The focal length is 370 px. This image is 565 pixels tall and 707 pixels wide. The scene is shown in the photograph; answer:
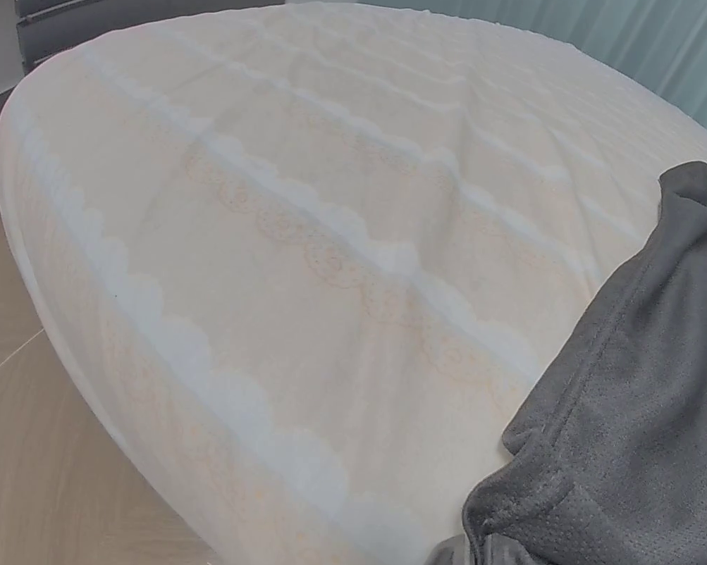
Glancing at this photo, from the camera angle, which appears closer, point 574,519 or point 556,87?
point 574,519

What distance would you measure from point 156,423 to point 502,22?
1.936m

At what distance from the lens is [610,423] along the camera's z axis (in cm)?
9.1

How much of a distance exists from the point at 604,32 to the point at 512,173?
157.9 cm

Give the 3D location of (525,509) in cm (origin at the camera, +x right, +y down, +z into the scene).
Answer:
(4.1, 5.8, 7.5)

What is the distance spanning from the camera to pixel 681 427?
3.56 inches

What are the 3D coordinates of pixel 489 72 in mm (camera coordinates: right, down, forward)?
(138, -248, 382)

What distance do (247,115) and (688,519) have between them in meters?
0.286

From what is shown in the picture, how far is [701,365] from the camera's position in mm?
106

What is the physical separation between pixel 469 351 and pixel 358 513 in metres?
0.063

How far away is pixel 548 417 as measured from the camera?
0.096 metres

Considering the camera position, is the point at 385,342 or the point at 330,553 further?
the point at 385,342

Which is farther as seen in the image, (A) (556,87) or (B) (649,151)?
(A) (556,87)

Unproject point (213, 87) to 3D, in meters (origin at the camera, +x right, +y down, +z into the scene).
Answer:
(-0.100, -0.132, 0.247)

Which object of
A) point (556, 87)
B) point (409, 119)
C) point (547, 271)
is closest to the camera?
point (547, 271)

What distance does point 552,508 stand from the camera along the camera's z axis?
7.3 cm

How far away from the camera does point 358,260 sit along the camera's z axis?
0.142 metres

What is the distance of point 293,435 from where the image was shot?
0.099 m

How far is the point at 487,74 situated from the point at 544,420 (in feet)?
1.315

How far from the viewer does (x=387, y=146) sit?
0.206 metres

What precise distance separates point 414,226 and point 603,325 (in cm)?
9.0

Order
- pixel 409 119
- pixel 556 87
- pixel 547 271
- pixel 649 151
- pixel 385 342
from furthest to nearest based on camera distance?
pixel 556 87
pixel 649 151
pixel 409 119
pixel 547 271
pixel 385 342

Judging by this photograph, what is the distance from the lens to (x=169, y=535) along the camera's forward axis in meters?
0.402
